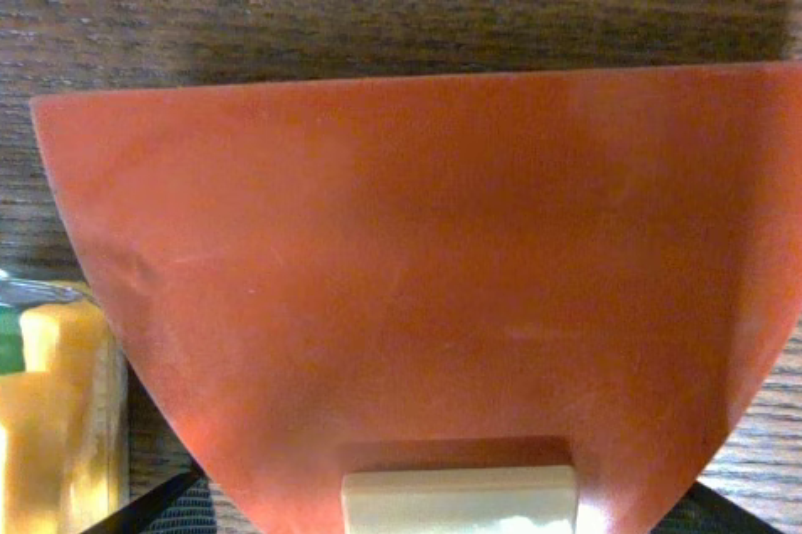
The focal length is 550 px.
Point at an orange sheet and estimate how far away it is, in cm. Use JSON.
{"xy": [444, 271], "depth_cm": 7.0}
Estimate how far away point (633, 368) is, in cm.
7.4
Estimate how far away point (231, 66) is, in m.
0.074
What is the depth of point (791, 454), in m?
0.094
